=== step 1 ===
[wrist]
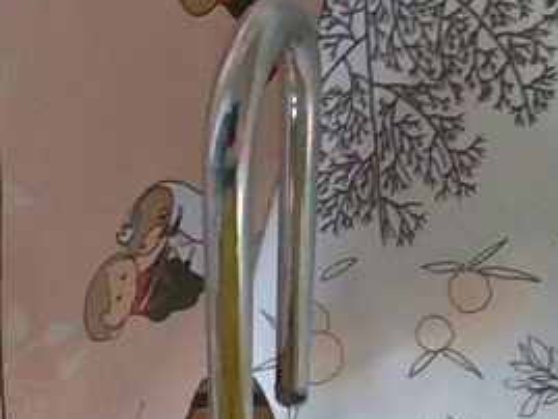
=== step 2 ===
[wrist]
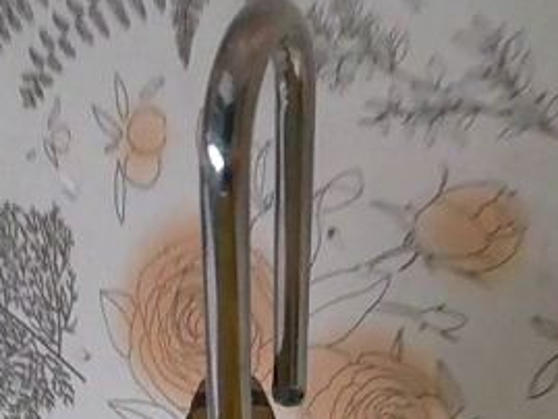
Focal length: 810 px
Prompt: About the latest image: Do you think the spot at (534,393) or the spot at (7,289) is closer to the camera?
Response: spot at (534,393)

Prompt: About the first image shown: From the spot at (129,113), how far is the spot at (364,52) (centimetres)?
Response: 4.5

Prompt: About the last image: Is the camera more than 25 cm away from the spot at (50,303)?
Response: no

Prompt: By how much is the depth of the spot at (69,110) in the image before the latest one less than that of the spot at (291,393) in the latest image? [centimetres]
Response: 4.0

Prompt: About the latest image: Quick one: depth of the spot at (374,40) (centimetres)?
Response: 15.5

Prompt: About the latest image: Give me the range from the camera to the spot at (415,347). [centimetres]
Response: 14.8

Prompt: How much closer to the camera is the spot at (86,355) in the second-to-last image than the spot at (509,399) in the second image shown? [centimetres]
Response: 2.5

